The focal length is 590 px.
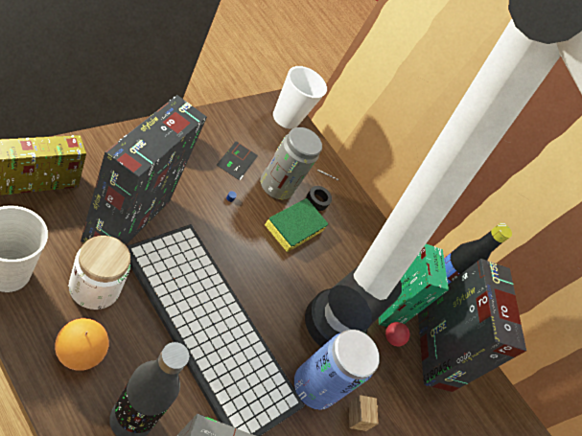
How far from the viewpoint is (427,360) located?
105.7 centimetres

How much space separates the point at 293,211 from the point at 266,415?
39.2 cm

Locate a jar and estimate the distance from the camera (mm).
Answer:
(337, 369), 837 mm

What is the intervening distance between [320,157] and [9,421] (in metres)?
1.05

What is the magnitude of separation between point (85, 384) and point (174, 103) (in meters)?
0.42

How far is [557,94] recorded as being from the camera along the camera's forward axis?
3.500ft

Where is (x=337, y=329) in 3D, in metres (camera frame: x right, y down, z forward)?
(0.079, 0.186, 0.987)

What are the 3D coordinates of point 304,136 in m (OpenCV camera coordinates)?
(0.024, -0.148, 1.070)

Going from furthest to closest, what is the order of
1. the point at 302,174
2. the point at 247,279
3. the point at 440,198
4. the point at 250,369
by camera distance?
1. the point at 302,174
2. the point at 247,279
3. the point at 250,369
4. the point at 440,198

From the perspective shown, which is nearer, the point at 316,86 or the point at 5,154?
the point at 5,154

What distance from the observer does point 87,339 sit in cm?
78.3

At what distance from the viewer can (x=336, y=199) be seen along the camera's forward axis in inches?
47.93

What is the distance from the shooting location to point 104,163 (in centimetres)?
78.0

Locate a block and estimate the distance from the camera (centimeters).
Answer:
(362, 413), 91.8 centimeters

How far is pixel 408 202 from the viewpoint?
0.78 metres

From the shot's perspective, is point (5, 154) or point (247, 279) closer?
point (5, 154)

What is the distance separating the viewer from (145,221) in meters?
0.97

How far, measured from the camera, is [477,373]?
3.261 ft

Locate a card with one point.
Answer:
(237, 160)

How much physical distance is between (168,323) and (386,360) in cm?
39.6
